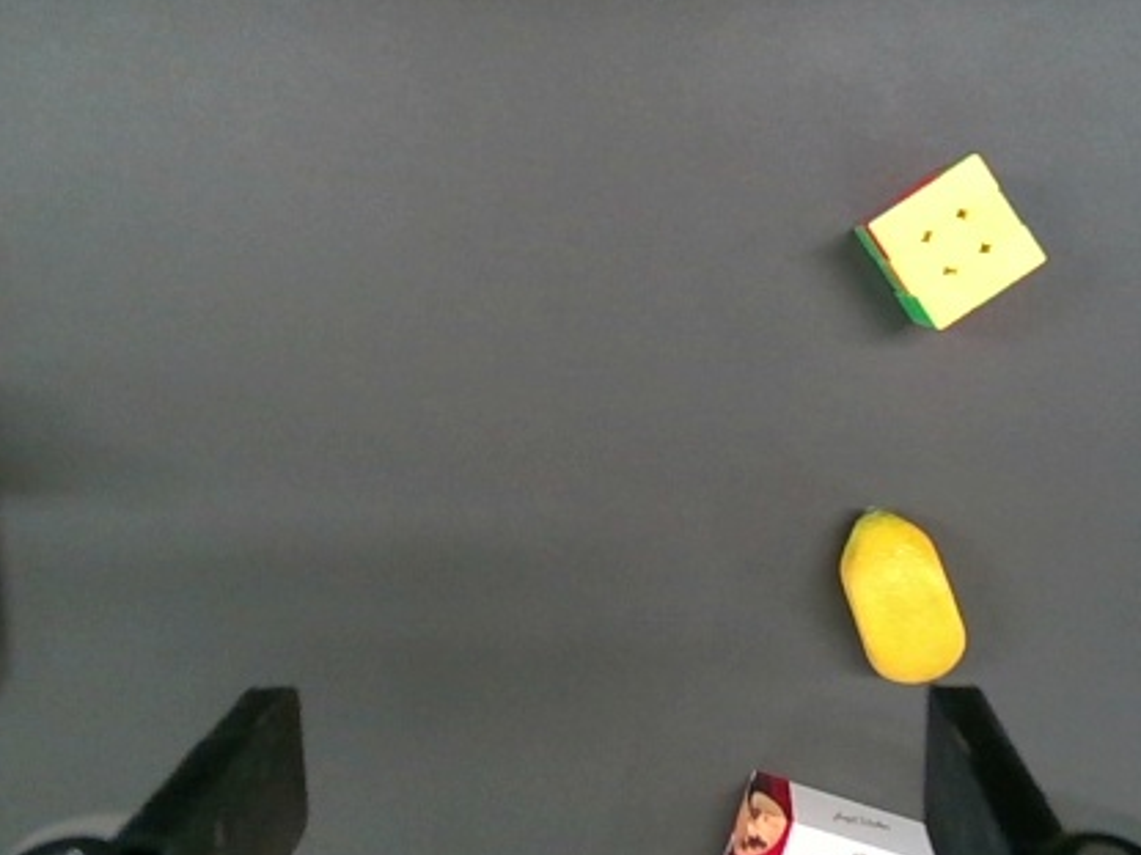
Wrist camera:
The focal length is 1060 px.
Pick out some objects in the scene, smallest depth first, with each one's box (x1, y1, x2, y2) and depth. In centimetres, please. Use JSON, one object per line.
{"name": "yellow sponge block", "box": [855, 154, 1048, 330], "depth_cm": 46.0}
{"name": "yellow sponge block", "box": [839, 511, 968, 685], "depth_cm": 48.2}

